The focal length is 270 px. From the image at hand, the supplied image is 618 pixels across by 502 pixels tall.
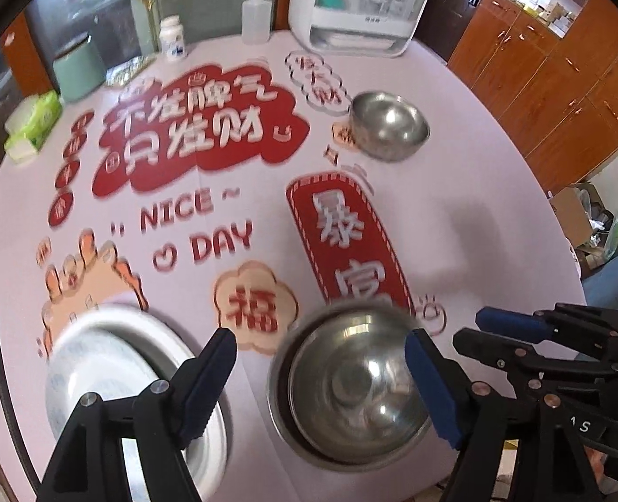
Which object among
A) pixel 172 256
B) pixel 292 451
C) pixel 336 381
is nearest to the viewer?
pixel 336 381

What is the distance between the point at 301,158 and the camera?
0.336 metres

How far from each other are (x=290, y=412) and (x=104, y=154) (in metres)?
0.422

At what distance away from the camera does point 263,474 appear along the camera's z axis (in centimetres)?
19.4

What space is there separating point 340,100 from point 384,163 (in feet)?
0.470

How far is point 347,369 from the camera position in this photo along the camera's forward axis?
18.8cm

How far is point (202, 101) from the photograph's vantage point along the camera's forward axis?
1.195ft

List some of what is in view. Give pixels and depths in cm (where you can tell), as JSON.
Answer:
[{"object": "white dish cabinet", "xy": [359, 7]}, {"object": "single steel bowl", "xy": [390, 124], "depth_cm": 33.8}, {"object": "green canister", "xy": [78, 69]}, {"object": "tissue pack", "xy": [32, 124]}, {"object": "pill bottle", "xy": [173, 38]}, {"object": "squeeze bottle", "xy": [255, 16]}]

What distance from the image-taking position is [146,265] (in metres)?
0.259

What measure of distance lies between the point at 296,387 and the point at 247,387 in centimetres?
7.7

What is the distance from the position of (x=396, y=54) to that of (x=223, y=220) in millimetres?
554

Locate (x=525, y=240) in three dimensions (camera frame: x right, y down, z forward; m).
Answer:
(0.355, -0.021, 0.345)

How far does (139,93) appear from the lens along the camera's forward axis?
1.204 feet

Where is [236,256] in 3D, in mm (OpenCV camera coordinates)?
(-75, 5, 276)

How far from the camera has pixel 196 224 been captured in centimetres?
28.4

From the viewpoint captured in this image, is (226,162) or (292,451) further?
(226,162)

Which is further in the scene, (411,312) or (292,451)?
(411,312)

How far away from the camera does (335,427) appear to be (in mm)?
168
